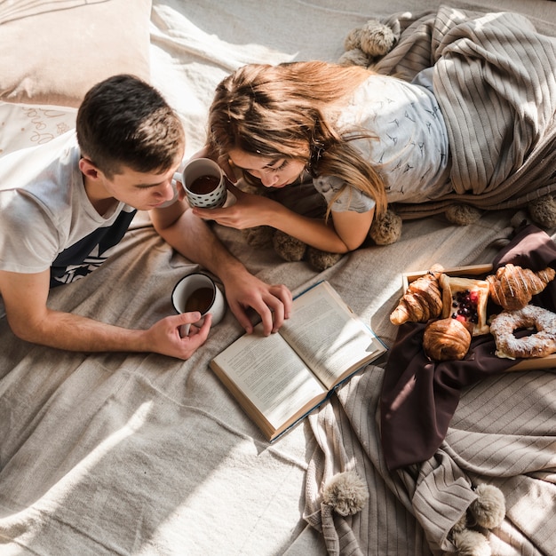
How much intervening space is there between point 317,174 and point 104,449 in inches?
33.7

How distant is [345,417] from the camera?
1.33 meters

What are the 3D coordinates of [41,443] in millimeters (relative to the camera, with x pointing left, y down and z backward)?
(600, 420, -1312)

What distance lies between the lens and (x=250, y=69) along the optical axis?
3.93 feet

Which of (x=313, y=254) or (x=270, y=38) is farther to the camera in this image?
(x=270, y=38)

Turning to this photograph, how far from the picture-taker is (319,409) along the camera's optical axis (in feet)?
4.43

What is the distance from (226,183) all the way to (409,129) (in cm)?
49

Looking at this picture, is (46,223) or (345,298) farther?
(345,298)

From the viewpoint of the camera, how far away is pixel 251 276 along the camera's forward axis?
4.87 ft

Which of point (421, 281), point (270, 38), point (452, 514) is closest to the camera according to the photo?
point (452, 514)

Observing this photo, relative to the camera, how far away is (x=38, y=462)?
1.29 metres

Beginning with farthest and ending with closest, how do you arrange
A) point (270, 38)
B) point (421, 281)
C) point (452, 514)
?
point (270, 38) → point (421, 281) → point (452, 514)

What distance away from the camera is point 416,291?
4.36ft

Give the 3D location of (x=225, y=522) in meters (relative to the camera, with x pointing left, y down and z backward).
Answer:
(0.12, 0.57, -1.21)

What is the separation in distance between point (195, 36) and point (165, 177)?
0.98 meters

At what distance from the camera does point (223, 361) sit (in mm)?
1392

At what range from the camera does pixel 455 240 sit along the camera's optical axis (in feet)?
4.90

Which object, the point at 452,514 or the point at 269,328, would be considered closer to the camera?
the point at 452,514

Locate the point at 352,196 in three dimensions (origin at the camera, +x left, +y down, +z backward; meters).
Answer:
(-0.18, -0.20, -1.28)

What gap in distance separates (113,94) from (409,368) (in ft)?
3.01

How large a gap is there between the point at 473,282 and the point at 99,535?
1099 millimetres

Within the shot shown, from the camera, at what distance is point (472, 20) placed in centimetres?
145

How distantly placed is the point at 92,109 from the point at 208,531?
96 centimetres
